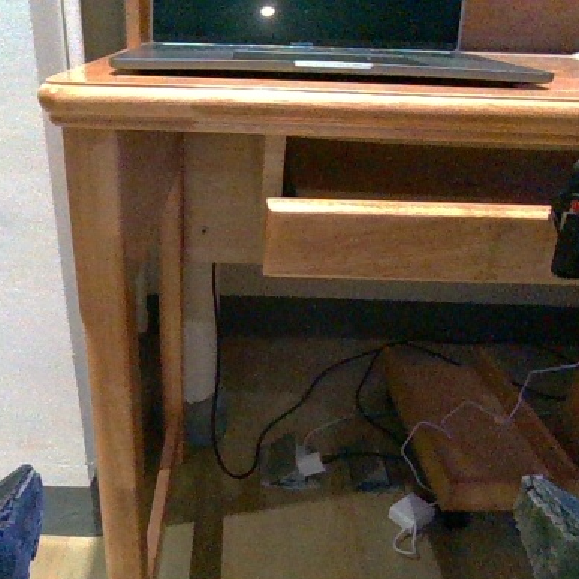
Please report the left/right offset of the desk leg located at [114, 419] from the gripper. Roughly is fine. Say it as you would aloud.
Left: ten centimetres
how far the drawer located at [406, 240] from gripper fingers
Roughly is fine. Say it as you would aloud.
Twenty-nine centimetres
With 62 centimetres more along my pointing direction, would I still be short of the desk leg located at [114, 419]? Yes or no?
No
